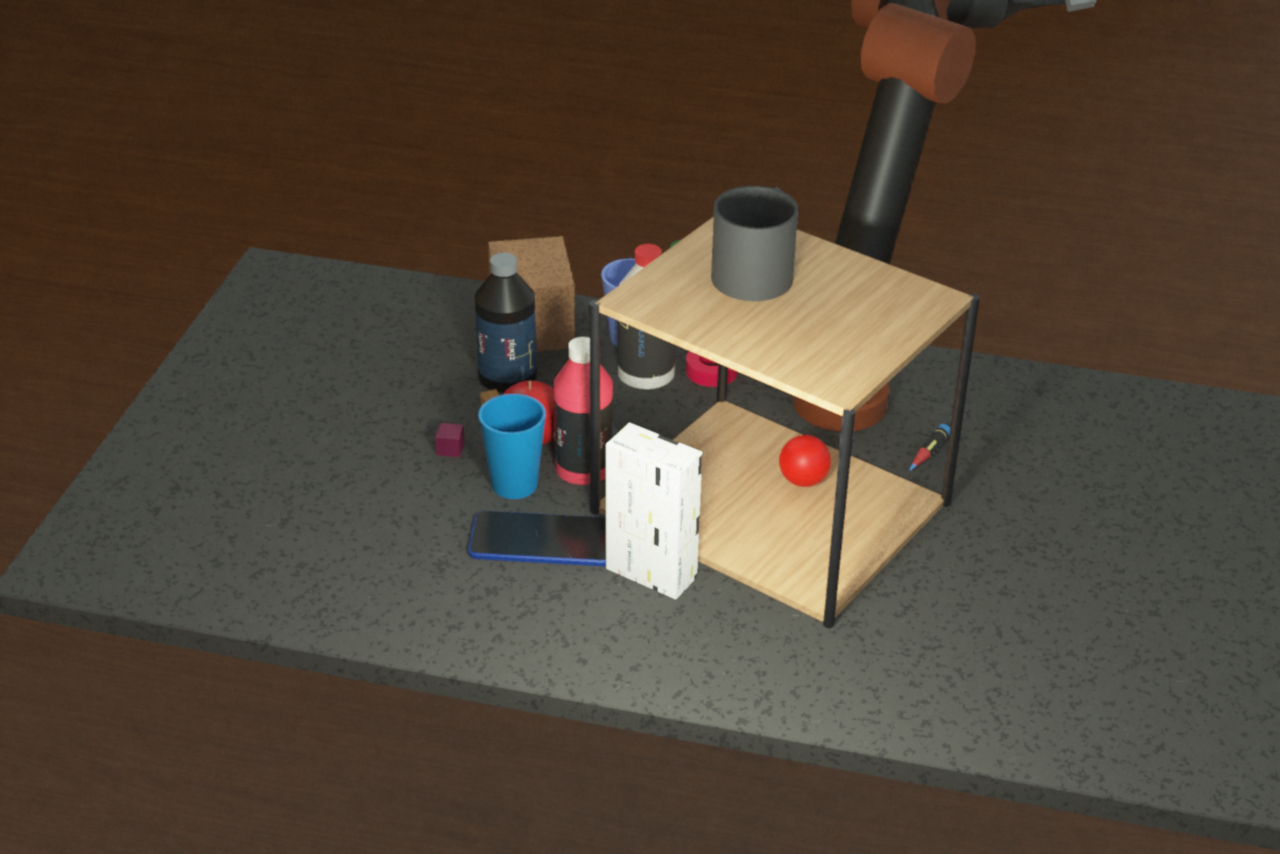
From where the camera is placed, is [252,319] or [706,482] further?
[252,319]

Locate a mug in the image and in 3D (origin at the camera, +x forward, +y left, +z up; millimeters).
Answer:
(754, 243), at (1925, -112, 180)

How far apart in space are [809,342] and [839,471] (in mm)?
136

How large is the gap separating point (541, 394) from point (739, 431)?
0.759ft

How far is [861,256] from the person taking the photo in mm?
2036

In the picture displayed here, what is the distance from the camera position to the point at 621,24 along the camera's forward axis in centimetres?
495.6

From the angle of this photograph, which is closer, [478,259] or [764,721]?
[764,721]

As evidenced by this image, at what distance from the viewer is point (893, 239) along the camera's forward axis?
2147mm

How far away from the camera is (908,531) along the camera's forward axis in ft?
6.859

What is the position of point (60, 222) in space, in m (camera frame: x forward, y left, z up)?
(4.168, 1.232, 0.435)

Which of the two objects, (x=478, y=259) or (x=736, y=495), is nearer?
(x=736, y=495)

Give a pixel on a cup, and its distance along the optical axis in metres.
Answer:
[513, 443], 2.081 metres

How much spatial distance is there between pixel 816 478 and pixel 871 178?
0.329 meters

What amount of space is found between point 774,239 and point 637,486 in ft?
0.918

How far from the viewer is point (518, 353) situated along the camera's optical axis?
7.427ft

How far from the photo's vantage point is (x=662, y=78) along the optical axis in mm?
4725

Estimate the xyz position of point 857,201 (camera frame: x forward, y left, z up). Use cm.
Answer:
(213.0, -23.6, 24.5)

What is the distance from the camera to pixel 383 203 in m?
4.247

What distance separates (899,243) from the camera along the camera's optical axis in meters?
4.143
